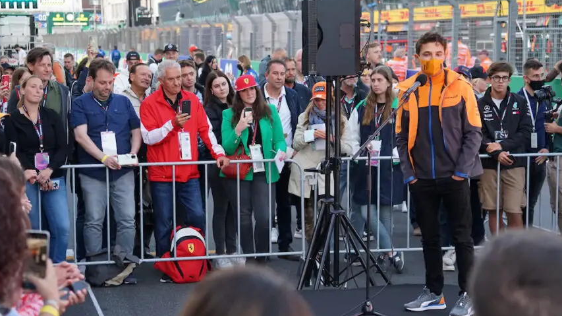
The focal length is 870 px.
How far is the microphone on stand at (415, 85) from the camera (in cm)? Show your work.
Endpoints: (425, 74), (405, 100)
True size: about 21.4 cm
Apparent size = sqrt((425 - 405)^2 + (100 - 74)^2) = 33 px
Distance = focal length * true size / apparent size = 870 * 21.4 / 33 = 564.2 cm
